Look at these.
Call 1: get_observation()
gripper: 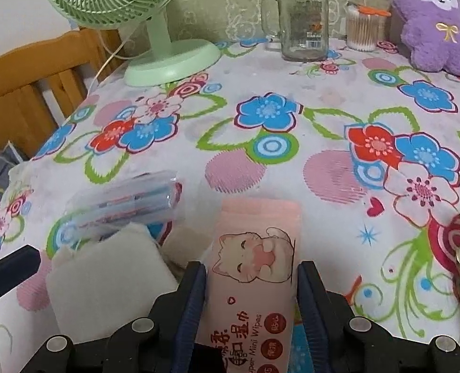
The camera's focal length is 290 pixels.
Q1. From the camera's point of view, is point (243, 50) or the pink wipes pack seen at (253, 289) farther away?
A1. point (243, 50)

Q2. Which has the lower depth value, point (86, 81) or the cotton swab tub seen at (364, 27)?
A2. cotton swab tub seen at (364, 27)

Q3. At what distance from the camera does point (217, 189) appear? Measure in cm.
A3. 24

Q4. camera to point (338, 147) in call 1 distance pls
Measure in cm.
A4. 25

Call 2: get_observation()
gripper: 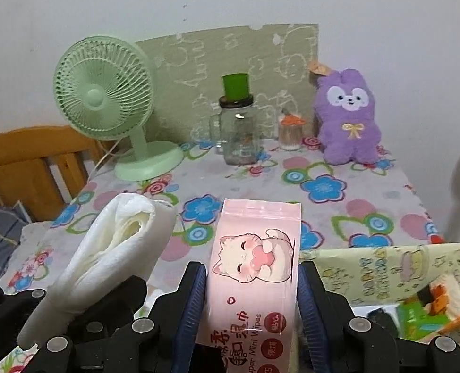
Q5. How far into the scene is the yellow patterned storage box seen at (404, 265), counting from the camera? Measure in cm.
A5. 24

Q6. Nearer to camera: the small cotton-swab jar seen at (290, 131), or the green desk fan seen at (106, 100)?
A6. green desk fan

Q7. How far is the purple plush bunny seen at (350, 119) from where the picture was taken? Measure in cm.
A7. 54

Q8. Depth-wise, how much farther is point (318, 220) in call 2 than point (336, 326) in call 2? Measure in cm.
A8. 36

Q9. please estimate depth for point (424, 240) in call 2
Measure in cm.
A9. 36

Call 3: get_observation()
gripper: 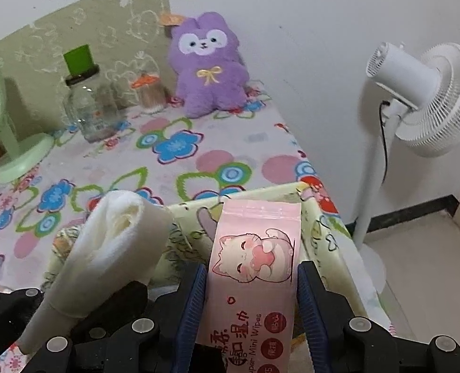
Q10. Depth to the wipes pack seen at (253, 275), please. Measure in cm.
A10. 12

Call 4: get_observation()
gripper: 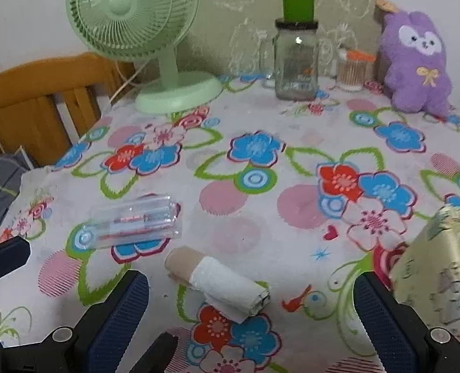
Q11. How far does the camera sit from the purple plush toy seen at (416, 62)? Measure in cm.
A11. 39

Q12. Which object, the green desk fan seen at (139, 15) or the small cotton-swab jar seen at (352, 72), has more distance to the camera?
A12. small cotton-swab jar

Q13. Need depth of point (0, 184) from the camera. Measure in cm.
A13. 69

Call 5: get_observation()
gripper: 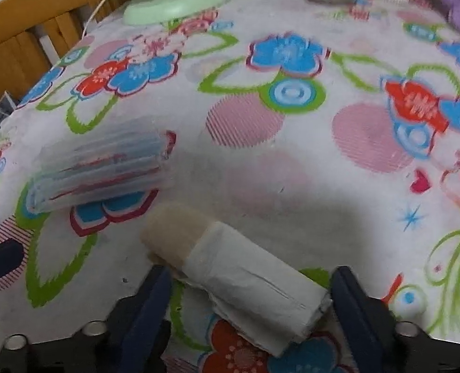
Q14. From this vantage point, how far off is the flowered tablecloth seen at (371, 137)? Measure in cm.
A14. 17

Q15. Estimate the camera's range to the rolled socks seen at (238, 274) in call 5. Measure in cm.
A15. 11

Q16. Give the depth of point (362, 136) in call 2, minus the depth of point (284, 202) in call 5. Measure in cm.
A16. 39

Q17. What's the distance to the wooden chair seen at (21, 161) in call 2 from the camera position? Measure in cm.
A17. 83

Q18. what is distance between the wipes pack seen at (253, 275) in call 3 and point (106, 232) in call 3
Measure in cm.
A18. 6

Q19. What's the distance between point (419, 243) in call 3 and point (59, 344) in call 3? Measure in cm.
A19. 130

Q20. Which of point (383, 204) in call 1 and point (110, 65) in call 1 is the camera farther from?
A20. point (110, 65) in call 1

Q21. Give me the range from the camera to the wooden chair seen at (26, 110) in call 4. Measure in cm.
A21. 73

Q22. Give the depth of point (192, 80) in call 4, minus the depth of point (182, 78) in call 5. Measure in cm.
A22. 31

